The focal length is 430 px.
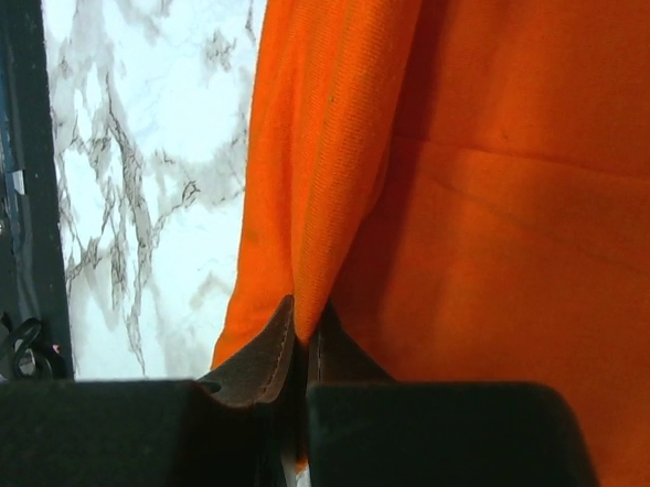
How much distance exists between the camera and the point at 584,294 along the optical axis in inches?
4.27

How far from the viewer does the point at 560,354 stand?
0.112 m

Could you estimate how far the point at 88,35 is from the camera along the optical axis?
21.8 centimetres

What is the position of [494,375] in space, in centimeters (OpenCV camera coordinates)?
(4.8, 3.7, 12.0)

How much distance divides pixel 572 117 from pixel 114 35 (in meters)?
0.203

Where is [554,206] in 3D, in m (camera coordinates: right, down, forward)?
(0.058, -0.009, 0.109)

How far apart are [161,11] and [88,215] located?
12.3 centimetres

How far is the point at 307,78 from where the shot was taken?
121 mm

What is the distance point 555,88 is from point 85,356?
0.298m

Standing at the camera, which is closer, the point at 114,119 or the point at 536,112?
the point at 536,112

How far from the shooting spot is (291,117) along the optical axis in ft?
0.427

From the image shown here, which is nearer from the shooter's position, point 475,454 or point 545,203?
point 475,454

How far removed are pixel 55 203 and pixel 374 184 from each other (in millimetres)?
231

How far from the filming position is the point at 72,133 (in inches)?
9.56

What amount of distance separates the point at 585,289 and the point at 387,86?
0.232ft

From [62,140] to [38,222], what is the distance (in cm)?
6.8

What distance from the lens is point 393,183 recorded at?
129mm

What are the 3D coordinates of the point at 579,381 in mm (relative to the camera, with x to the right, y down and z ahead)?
(66, 36, 110)

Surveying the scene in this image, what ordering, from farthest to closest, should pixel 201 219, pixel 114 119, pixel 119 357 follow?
pixel 119 357, pixel 114 119, pixel 201 219

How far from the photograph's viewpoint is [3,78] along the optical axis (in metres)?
0.275

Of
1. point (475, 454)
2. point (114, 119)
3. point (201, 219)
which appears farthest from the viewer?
point (114, 119)

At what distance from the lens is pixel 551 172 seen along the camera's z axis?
108 mm

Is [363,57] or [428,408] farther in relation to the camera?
[363,57]
